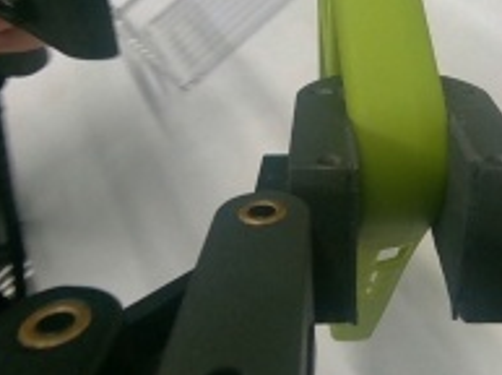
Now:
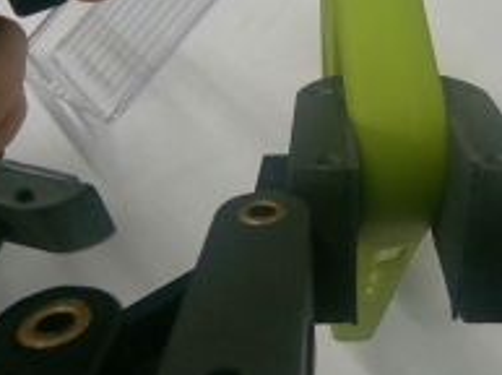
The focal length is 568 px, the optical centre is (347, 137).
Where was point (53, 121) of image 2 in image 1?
[134, 80]
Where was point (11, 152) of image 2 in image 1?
[95, 107]
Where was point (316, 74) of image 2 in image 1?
hidden
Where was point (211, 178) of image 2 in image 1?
[266, 147]
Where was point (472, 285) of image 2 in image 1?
on the gripper
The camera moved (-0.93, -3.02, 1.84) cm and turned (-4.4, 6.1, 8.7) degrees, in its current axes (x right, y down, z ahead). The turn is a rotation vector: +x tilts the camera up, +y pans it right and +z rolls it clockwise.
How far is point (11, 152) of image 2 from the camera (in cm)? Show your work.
Same point in image 1: (95, 107)
Lens distortion: small
With the camera's turn undone = (95, 107) rotated by (4.4, -6.1, -8.7) degrees = (12, 106)
Disparity in y = 106 − 152 = -46 px
Pixels from centre = 106 − 137 = -31 px
Depth = (focal length × move down − pixels from centre × move ahead) ÷ disparity = (568 × (-3.02) − (-31) × 1.84) ÷ (-46) = (-1715.36 − (-57.04)) ÷ (-46) = -1658.32 ÷ (-46) = 36.1 cm
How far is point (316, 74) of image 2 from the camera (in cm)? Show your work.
Same point in image 1: hidden, so can't triangulate
Depth ≈ 29.2 cm
